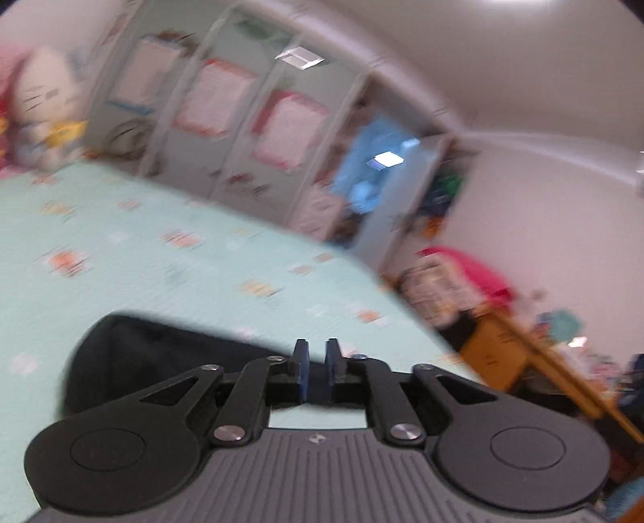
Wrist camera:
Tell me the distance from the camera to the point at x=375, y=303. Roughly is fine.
Somewhere near 127 cm.
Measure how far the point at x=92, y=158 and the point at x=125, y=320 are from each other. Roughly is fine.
That's roughly 211 cm.
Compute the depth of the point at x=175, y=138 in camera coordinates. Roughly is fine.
About 200 cm from the camera.
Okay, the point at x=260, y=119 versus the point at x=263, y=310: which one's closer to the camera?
The point at x=263, y=310 is nearer.
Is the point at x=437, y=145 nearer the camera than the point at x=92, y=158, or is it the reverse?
That's the point at x=92, y=158.
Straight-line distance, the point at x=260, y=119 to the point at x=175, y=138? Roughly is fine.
I'd say 70 cm.
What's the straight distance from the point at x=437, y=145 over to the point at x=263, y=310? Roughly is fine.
Close to 270 cm.
